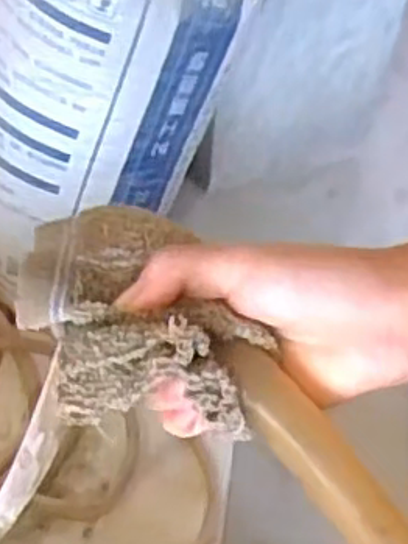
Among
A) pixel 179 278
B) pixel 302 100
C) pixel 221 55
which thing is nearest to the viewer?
pixel 179 278

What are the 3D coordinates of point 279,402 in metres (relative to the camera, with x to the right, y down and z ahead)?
(0.027, 0.048, 0.334)

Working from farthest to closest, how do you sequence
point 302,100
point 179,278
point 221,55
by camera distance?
point 302,100
point 221,55
point 179,278

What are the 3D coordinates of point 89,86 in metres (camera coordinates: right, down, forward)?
(-0.147, -0.235, 1.184)

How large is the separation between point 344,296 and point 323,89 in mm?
1332

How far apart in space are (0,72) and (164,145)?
242 millimetres

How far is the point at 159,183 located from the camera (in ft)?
4.402

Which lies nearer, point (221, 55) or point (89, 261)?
point (89, 261)

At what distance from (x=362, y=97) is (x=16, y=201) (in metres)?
0.675

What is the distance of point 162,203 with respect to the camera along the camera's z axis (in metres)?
1.390

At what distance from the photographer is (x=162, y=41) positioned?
117.7 centimetres

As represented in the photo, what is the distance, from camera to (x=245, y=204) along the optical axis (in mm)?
1677

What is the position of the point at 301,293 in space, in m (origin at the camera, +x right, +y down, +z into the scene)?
(0.035, 0.008, 0.338)

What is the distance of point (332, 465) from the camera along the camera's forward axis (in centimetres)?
32.2

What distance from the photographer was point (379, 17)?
54.94 inches

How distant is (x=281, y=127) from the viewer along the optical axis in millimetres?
1629

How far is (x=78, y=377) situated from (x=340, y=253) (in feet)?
0.346

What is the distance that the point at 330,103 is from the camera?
5.387 ft

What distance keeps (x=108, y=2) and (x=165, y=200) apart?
361 mm

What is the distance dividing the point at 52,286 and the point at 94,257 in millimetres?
26

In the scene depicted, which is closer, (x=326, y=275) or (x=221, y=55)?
(x=326, y=275)

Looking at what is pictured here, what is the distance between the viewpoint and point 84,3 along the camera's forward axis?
1.111 metres
